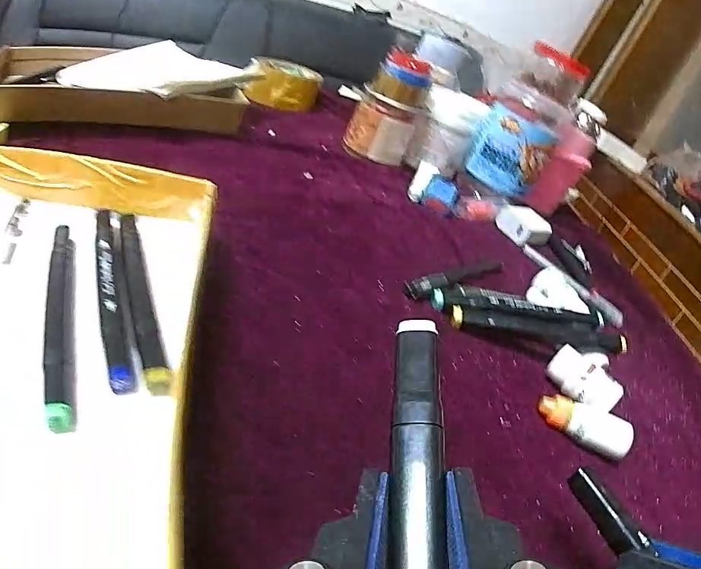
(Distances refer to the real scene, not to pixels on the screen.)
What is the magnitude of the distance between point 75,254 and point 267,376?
14.1cm

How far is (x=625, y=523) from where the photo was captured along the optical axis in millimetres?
159

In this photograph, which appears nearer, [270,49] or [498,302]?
[498,302]

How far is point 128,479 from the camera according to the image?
0.161m

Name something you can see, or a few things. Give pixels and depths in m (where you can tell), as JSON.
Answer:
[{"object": "pink-capped marker", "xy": [415, 547], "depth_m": 0.094}, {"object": "yellow tray", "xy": [179, 349]}]

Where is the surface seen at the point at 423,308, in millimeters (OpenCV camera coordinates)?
(54, 18, 346)

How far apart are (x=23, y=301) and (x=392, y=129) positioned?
42.9cm

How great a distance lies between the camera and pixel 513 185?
1.903 ft

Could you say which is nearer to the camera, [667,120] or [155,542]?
[155,542]

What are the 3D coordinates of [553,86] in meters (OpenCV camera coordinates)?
(0.248, -0.267, 0.527)

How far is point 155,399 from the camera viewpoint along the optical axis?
196mm

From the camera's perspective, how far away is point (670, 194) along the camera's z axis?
1.127 m

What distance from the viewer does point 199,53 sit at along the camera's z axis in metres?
1.323

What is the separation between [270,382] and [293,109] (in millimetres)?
485

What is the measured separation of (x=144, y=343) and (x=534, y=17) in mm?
2025

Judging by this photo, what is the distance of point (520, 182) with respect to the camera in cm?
57.9

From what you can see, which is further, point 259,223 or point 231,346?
point 259,223

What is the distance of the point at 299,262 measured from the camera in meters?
0.335
